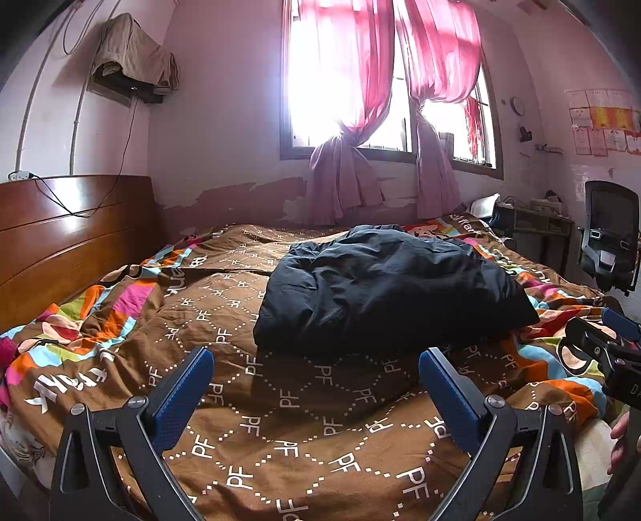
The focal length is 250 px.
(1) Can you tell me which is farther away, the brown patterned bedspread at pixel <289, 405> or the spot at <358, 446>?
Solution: The brown patterned bedspread at pixel <289, 405>
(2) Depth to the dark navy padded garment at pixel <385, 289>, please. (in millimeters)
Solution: 360 mm
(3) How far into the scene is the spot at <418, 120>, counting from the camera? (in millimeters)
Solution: 1353 mm
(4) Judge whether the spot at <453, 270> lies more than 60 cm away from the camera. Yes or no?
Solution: No
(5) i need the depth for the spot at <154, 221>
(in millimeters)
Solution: 1306 mm
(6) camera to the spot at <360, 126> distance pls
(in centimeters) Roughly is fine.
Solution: 132 cm
